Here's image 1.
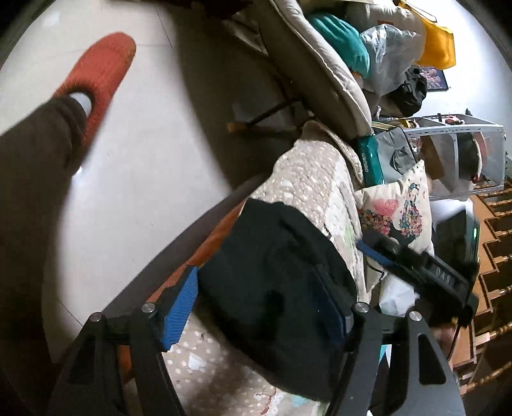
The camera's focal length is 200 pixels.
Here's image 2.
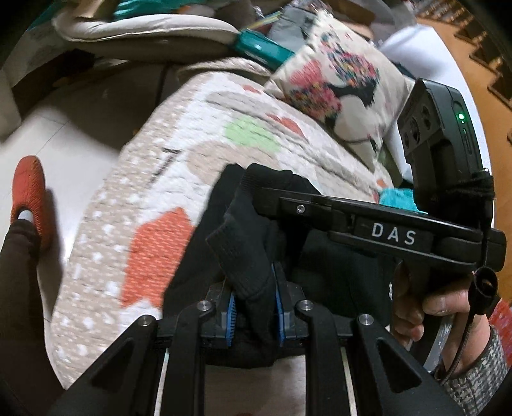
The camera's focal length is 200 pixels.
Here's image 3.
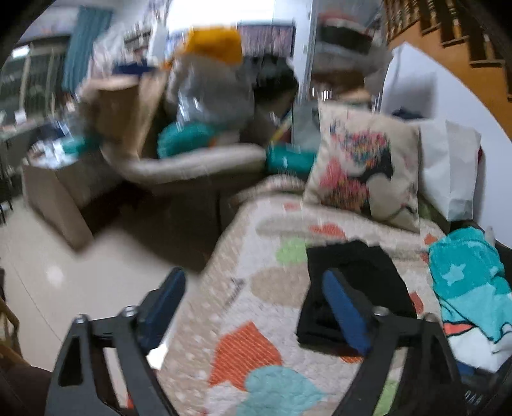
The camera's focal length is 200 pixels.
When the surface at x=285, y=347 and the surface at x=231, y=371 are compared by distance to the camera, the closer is the surface at x=231, y=371.
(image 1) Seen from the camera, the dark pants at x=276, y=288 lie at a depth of 5.8 inches.
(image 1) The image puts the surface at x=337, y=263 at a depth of 8.0 inches.
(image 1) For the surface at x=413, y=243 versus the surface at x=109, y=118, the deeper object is the surface at x=413, y=243.
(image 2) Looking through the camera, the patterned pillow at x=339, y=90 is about 14.8 inches away.
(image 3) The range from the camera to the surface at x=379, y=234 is 17.2 inches.
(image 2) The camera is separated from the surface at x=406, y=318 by 3.7 inches.
